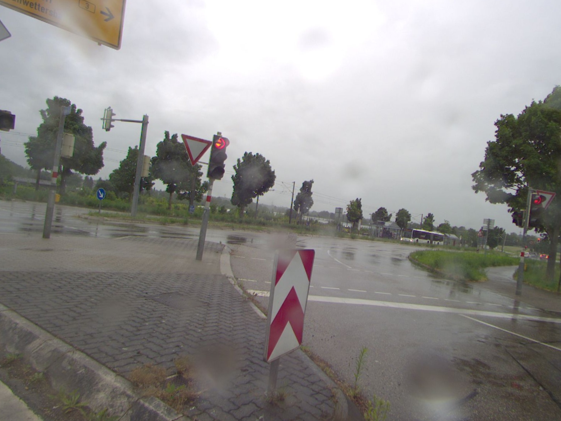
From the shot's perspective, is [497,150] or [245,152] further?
[245,152]

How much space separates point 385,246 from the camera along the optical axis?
33337mm

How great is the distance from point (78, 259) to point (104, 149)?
36.3m

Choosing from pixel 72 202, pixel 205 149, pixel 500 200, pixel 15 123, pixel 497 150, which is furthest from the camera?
pixel 72 202

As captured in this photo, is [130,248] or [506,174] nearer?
[130,248]

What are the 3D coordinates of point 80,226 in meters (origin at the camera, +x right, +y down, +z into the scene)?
(-7.94, 0.62, 16.01)

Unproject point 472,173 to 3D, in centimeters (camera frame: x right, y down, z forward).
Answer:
(1051, -193, 2004)

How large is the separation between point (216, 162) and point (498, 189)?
16.6 metres

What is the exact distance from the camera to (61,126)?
125ft

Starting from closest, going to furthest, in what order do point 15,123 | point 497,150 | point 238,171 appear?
point 15,123 → point 497,150 → point 238,171

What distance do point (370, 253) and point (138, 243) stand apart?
15.1 metres

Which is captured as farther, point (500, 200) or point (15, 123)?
point (500, 200)

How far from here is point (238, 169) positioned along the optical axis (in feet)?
170

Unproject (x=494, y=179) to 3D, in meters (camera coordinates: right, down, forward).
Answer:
(11.46, -1.61, 19.56)

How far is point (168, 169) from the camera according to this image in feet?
143

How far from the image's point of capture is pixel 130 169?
5771 cm

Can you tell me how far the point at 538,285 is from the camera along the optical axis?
653 inches

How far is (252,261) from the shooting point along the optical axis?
1242 cm

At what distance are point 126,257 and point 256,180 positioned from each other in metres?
40.8

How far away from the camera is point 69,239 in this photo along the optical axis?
11226mm

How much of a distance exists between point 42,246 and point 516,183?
19920mm

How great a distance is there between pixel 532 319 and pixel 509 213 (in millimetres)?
20007

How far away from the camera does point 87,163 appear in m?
39.5
